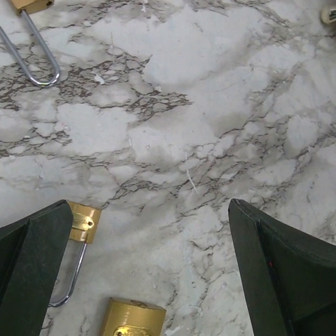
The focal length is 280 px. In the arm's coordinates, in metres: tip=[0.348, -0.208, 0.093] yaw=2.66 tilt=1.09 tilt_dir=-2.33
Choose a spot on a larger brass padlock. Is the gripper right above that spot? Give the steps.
Larger brass padlock: at (132, 319)
Spot straight below the gripper: (105, 208)
Error right in the image: about 0.018 m
Error up in the image: about -0.082 m
Image right, in the arm's axes = (cos(yaw), sin(yaw)) = (cos(2.66), sin(2.66)) = (-0.886, 0.463)
Image up, in the arm's axes = (-sin(yaw), cos(yaw)) = (-0.463, -0.886)
Move = error right * image right + error up * image up = 0.018 * (-0.886, 0.463) + (-0.082) * (-0.463, -0.886) = (0.022, 0.081) m
New position = tip + move = (0.348, -0.208) + (0.022, 0.081) = (0.370, -0.127) m
Distance to move = sqrt(0.022^2 + 0.081^2) = 0.084 m
Lined up (within 0.02 m)? 0.084 >= 0.02, so no
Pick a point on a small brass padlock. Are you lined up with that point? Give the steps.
Small brass padlock: at (85, 222)
Spot straight below the gripper: (105, 208)
Error right in the image: about -0.019 m
Error up in the image: about -0.010 m
Image right, in the arm's axes = (cos(yaw), sin(yaw)) = (cos(2.66), sin(2.66)) = (-0.886, 0.463)
Image up, in the arm's axes = (-sin(yaw), cos(yaw)) = (-0.463, -0.886)
Move = error right * image right + error up * image up = -0.019 * (-0.886, 0.463) + (-0.010) * (-0.463, -0.886) = (0.021, 0.000) m
New position = tip + move = (0.348, -0.208) + (0.021, 0.000) = (0.369, -0.208) m
Distance to move = sqrt(0.021^2 + 0.000^2) = 0.021 m
Lined up (within 0.02 m)? 0.021 >= 0.02, so no
